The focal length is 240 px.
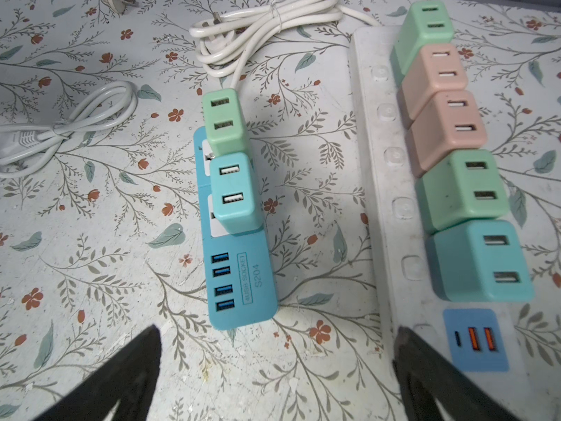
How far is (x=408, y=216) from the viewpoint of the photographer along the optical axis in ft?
0.59

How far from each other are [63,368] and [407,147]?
0.32m

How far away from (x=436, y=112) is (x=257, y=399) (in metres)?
0.23

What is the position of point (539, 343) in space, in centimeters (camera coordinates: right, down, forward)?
(19.3, 9.3, 18.1)

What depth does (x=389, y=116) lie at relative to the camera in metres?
0.21

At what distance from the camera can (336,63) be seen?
0.27 meters

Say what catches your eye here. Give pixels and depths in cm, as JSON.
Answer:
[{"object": "green cube", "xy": [224, 121], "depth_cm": 15.8}, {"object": "teal cube", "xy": [235, 195], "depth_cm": 14.4}, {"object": "teal power strip", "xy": [242, 285], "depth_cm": 17.1}, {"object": "long white power strip", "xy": [384, 146], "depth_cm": 19.9}]

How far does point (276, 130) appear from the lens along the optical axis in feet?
0.80

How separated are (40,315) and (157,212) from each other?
0.393 feet

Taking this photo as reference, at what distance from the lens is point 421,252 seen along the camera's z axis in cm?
17.3

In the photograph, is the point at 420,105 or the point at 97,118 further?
the point at 97,118

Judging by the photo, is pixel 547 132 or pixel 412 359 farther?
pixel 547 132

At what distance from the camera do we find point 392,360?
0.561ft

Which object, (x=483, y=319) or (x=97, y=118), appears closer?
(x=483, y=319)

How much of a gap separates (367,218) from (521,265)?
99 mm

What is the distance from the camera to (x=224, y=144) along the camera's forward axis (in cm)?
15.7

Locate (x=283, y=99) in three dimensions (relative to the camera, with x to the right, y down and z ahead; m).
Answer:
(0.003, -0.113, 0.254)

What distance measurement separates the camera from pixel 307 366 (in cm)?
18.1
